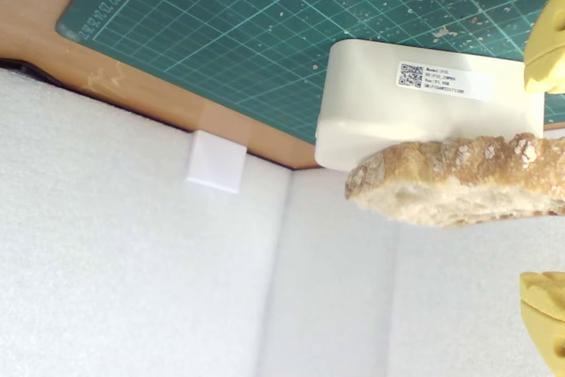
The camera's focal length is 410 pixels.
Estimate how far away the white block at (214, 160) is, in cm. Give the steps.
Physical size ~ 8.1 cm
Edge pixels: (190, 154), (243, 168)
Apparent size = sqrt((243 - 190)**2 + (168 - 154)**2) = 55 px
Depth = focal length * physical size / apparent size = 410 * 8.1 / 55 = 60.4 cm
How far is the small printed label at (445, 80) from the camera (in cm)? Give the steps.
Physical size ~ 6.2 cm
Edge pixels: (397, 73), (493, 88)
Apparent size = sqrt((493 - 397)**2 + (88 - 73)**2) = 97 px
Depth = focal length * physical size / apparent size = 410 * 6.2 / 97 = 26.2 cm
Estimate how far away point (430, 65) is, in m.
0.273
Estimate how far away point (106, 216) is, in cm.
49.4
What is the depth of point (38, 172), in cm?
45.2
